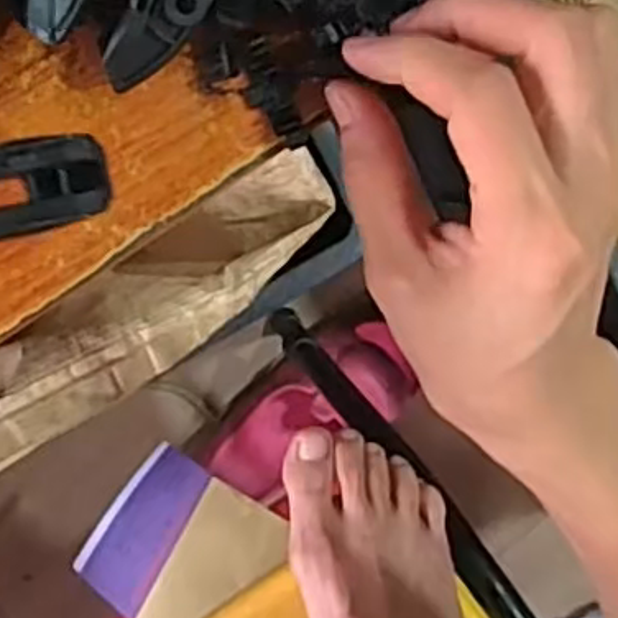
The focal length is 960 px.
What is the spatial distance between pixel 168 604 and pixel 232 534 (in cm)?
5.4

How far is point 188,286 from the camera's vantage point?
50.6 cm

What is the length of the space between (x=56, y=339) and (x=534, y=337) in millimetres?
307

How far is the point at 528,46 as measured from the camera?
0.736ft

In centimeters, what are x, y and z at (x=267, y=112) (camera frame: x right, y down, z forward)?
(-1.2, -5.6, 26.4)

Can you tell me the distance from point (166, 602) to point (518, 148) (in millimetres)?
447

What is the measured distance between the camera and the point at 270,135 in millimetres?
267

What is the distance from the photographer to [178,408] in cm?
87.4

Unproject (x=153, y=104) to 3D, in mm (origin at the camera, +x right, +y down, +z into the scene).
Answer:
(-43, -57, 259)

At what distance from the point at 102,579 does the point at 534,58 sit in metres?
0.482

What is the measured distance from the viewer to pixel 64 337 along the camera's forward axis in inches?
19.25

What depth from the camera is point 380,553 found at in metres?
0.478

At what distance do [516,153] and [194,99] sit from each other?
9.2cm

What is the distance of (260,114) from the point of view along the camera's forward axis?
0.265 metres

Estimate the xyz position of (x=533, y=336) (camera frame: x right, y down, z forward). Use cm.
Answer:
(5.5, 0.6, 24.1)

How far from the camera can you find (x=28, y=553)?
86.6 cm

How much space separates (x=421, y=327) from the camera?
256 millimetres

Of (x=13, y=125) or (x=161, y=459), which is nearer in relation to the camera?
(x=13, y=125)

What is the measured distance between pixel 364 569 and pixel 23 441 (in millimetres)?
175
